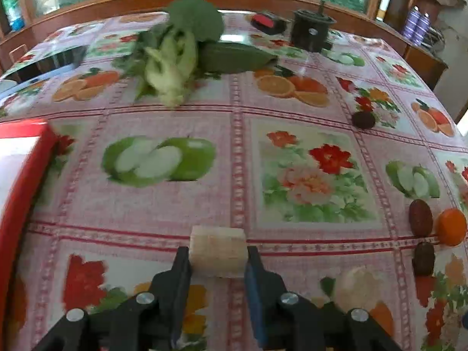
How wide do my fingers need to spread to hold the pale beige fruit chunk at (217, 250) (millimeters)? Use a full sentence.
The real width of the pale beige fruit chunk at (217, 250) is roughly 27 mm.
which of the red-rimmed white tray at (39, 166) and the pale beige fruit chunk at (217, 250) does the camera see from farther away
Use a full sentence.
Comparing the red-rimmed white tray at (39, 166) with the pale beige fruit chunk at (217, 250), the object at greater depth is the red-rimmed white tray.
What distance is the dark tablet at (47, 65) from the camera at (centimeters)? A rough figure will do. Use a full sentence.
From the lens, the dark tablet at (47, 65) is about 25 cm away.
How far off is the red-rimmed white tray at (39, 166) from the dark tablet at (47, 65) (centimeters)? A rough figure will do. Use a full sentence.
The distance from the dark tablet at (47, 65) to the red-rimmed white tray at (39, 166) is 24 cm.
